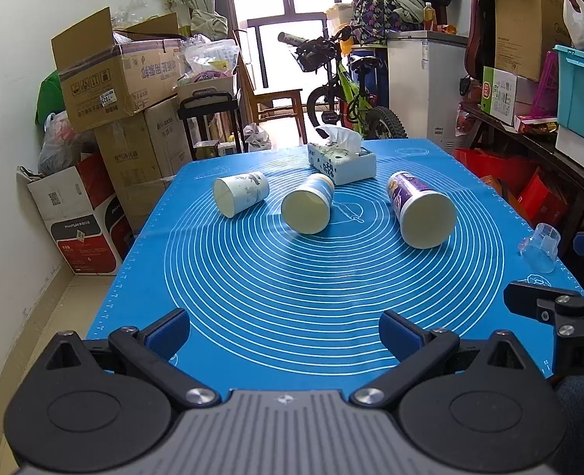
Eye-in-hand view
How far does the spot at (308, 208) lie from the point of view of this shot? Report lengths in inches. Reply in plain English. The camera is separated from the spot at (308, 208) by 15 in.
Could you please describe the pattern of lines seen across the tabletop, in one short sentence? The tabletop is covered with thin, curved, concentric lines.
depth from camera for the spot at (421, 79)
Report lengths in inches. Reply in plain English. From the lens, the spot at (421, 79) is about 50 in away.
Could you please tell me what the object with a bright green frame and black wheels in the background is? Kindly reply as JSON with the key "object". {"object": "bicycle"}
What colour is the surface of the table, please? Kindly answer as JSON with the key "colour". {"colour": "blue"}
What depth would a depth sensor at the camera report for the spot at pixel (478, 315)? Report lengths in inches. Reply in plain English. The distance from the camera to the spot at pixel (478, 315) is 10 in.
